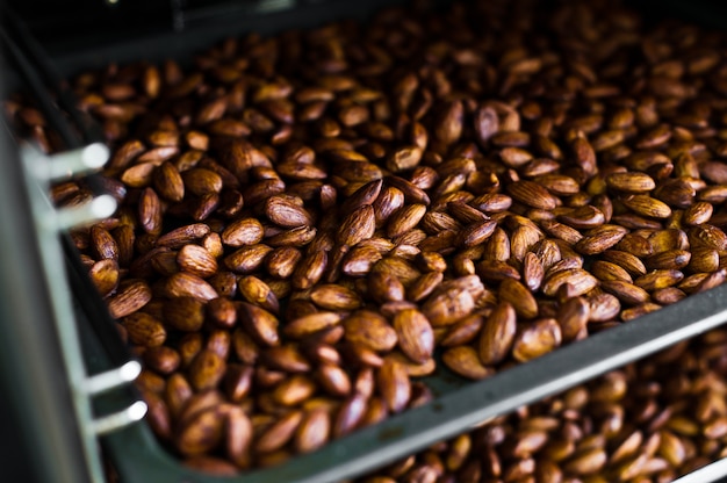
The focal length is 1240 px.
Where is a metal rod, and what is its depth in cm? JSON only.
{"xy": [113, 379], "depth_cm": 38.2}
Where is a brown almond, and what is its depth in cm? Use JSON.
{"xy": [497, 334], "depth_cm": 44.7}
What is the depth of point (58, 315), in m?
0.36
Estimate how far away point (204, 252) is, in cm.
48.8
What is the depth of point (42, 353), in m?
0.36
